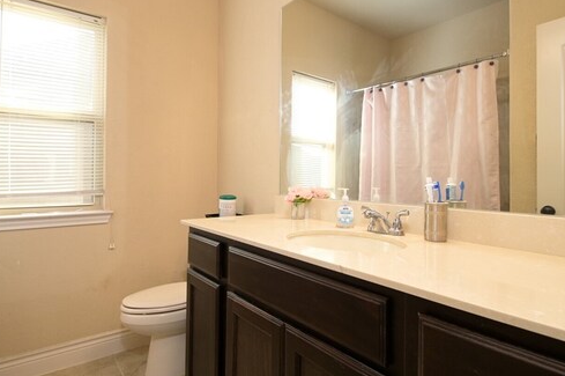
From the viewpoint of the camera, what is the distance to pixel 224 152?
8.10 ft

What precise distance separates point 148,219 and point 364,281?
188 centimetres

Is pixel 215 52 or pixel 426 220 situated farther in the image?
pixel 215 52

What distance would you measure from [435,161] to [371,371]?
0.79 m

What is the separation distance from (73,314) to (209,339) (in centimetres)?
119

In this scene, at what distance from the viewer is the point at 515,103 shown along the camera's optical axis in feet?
3.24

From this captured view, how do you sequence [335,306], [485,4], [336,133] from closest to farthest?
1. [335,306]
2. [485,4]
3. [336,133]

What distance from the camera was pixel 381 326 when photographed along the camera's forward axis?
73 centimetres

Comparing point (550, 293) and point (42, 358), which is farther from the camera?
point (42, 358)

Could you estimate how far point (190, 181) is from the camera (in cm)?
244

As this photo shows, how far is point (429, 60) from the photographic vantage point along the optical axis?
124cm

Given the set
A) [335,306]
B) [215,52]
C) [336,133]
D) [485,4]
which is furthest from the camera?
[215,52]

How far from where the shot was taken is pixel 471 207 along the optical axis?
1.09m

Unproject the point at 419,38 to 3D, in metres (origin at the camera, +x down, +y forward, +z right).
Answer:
(-0.61, 1.27, 0.57)

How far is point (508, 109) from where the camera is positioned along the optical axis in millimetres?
1009

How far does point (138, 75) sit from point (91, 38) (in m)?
0.33

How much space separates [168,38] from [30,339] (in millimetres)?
2048

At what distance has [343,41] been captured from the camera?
5.06 feet

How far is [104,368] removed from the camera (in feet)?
6.70

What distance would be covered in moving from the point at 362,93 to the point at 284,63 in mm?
589

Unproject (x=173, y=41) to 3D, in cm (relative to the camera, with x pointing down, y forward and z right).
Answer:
(-107, 231, -78)

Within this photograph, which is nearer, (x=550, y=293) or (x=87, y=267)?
(x=550, y=293)

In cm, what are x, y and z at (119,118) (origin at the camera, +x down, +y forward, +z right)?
(-46, 214, -106)
